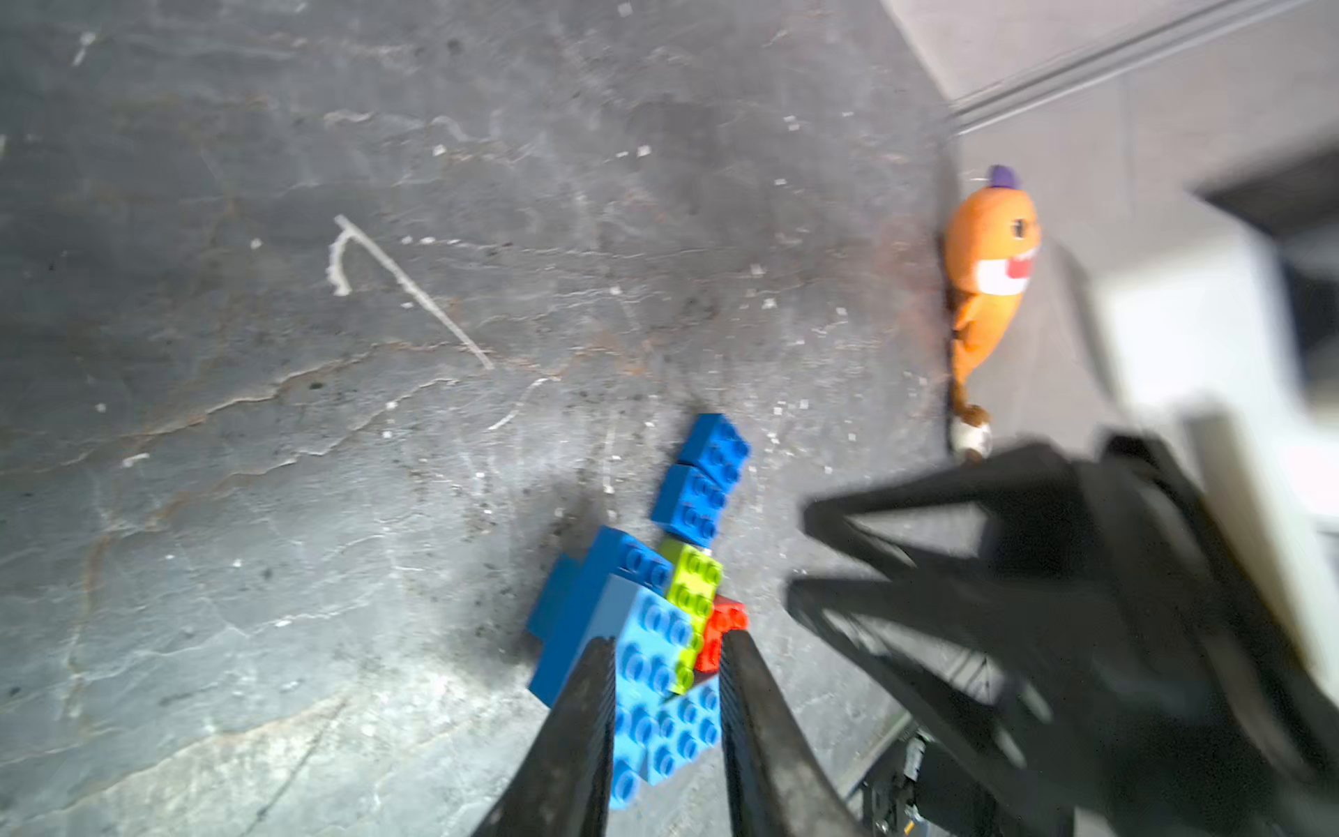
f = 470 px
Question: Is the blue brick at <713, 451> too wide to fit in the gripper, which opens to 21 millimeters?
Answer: Yes.

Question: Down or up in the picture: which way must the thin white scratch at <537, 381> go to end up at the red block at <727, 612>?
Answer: down

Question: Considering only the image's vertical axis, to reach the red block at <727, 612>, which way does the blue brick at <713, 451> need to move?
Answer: down

